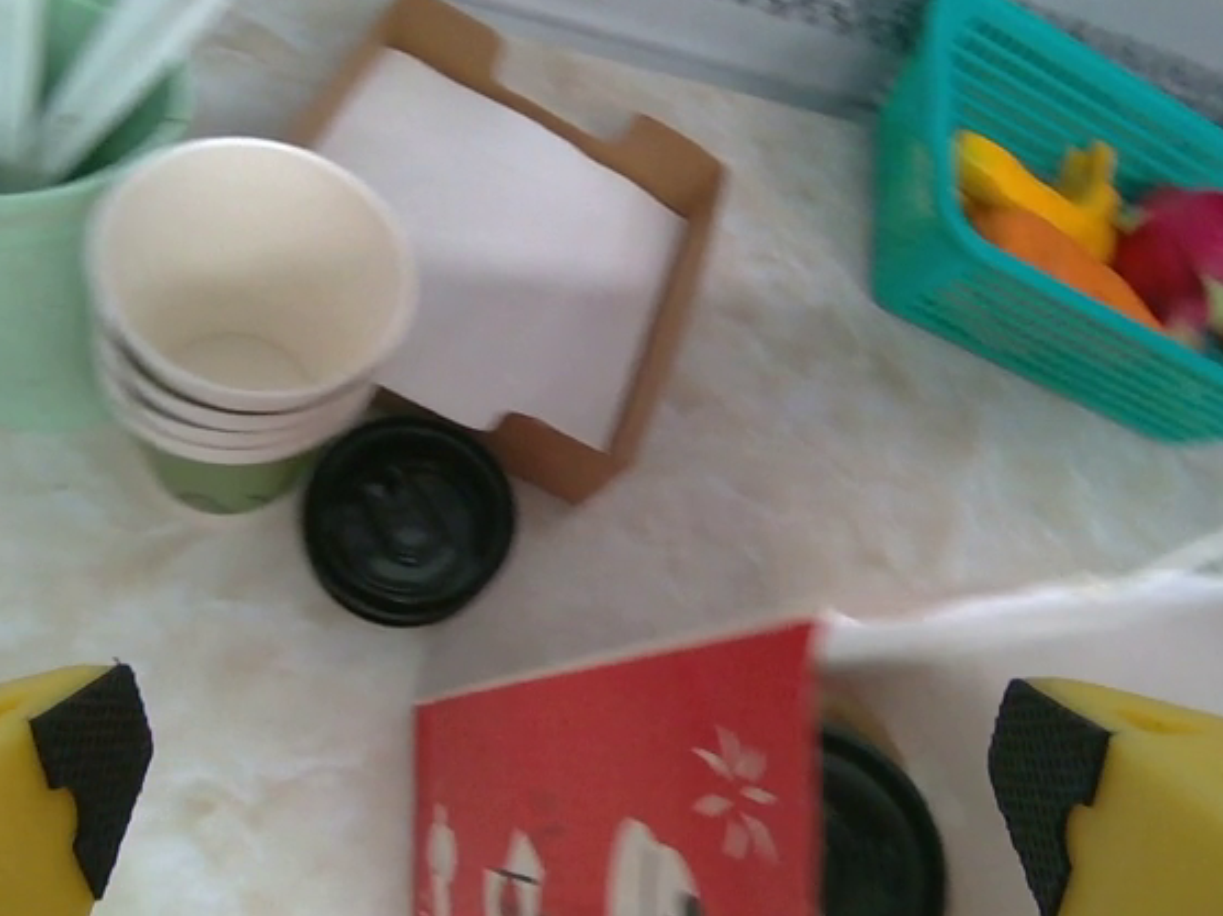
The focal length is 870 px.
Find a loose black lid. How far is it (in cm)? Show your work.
Position in the image: (409, 519)
Edges: (329, 595), (479, 444)
Size in pixels = sqrt((479 - 329)**2 + (595 - 444)**2) = 213 px
Actual size ~ 9.1 cm
Distance from the camera = focal length * actual size / size in pixels = 870 * 9.1 / 213 = 37.2 cm
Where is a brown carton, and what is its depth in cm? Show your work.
Position in the image: (534, 240)
Edges: (295, 136), (677, 349)
Size in pixels = sqrt((677 - 295)**2 + (349 - 136)**2) = 437 px
Actual size ~ 21.6 cm
Distance from the camera = focal length * actual size / size in pixels = 870 * 21.6 / 437 = 43.0 cm
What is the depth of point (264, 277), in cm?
31.1
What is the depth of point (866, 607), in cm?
47.4
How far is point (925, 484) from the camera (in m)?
0.529
